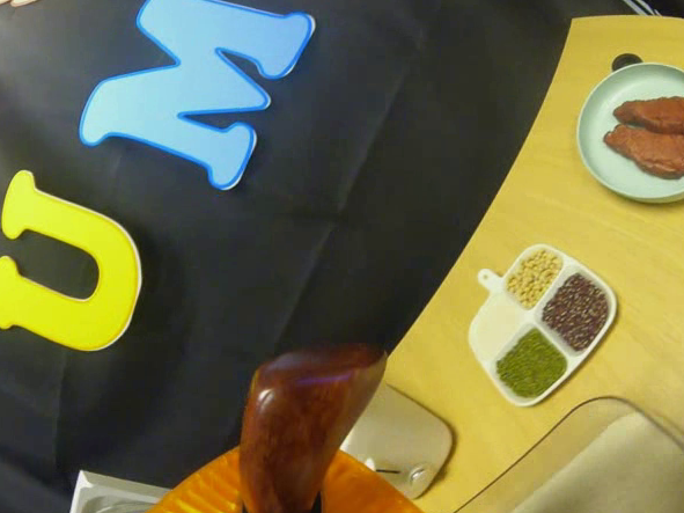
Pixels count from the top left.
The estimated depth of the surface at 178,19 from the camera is 0.441 m.
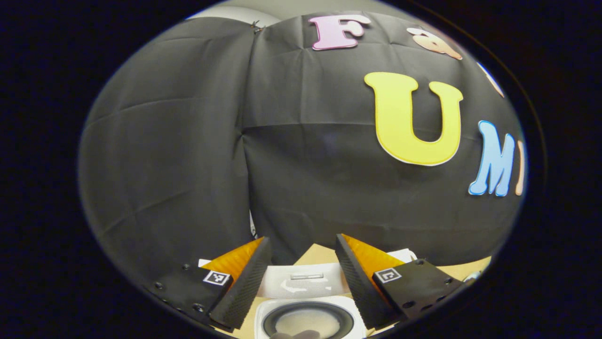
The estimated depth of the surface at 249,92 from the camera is 0.557 m.
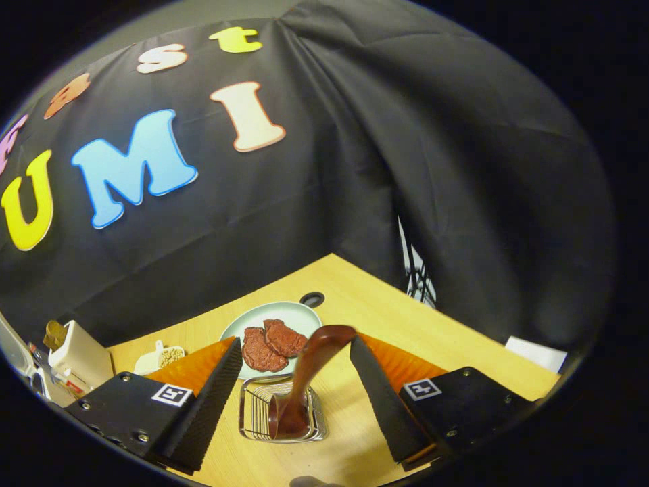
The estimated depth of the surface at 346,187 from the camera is 0.670 m.
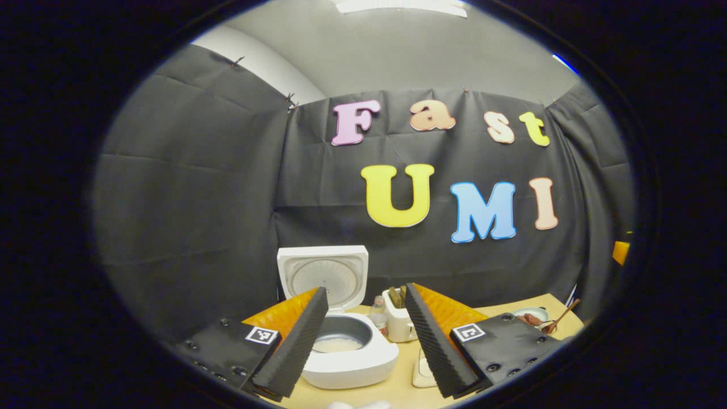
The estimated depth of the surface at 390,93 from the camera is 0.971 m.
